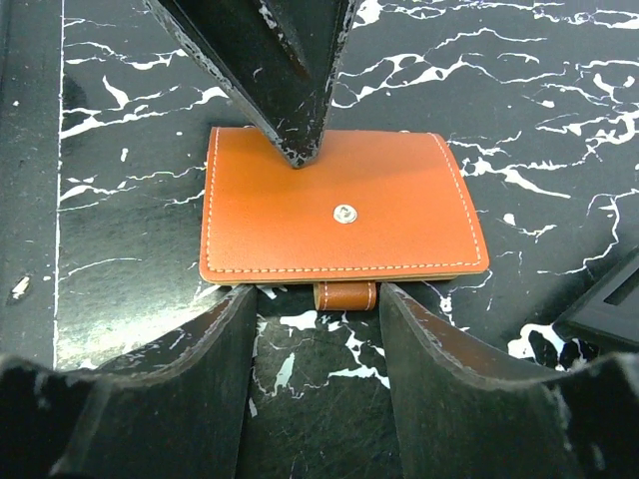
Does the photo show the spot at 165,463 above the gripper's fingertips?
no

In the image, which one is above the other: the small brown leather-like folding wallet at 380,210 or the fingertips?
the small brown leather-like folding wallet at 380,210

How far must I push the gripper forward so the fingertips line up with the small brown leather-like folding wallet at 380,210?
26 mm

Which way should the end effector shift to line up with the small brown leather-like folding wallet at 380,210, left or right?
right

